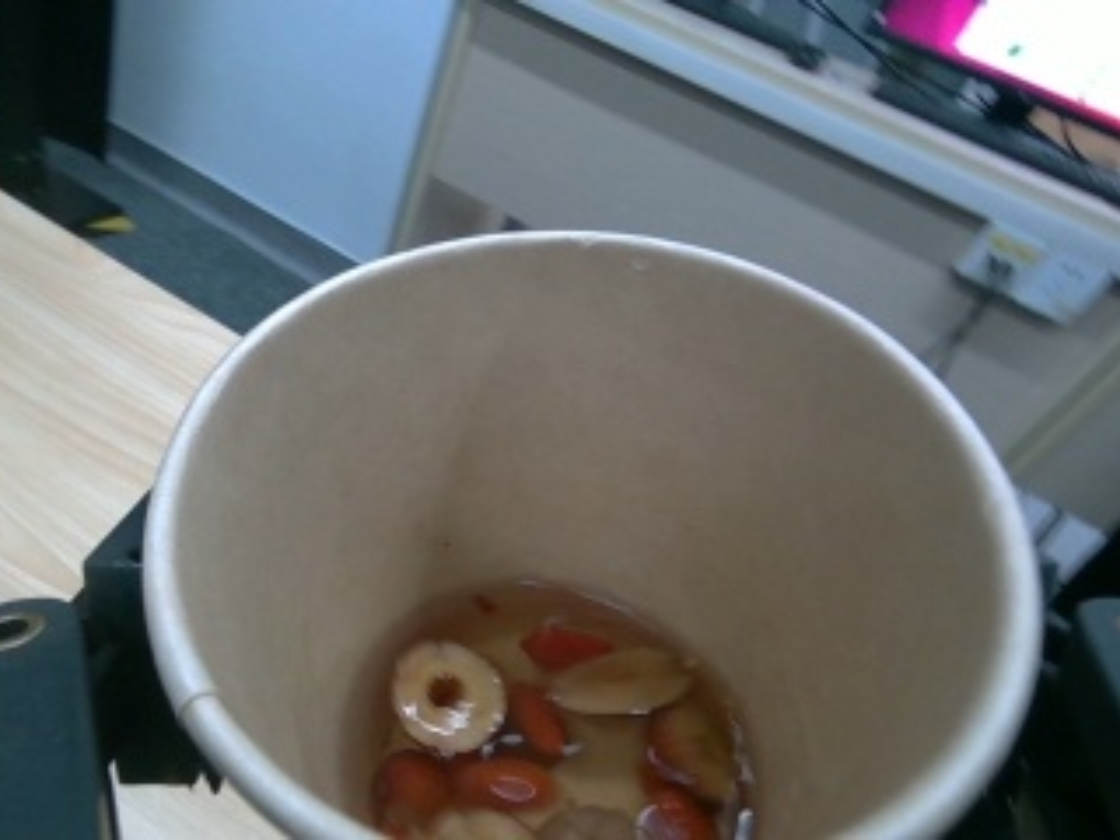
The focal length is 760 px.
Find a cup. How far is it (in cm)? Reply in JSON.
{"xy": [593, 411], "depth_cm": 11.9}
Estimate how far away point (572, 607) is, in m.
0.142
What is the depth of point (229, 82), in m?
1.574
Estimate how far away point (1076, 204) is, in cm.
106.5
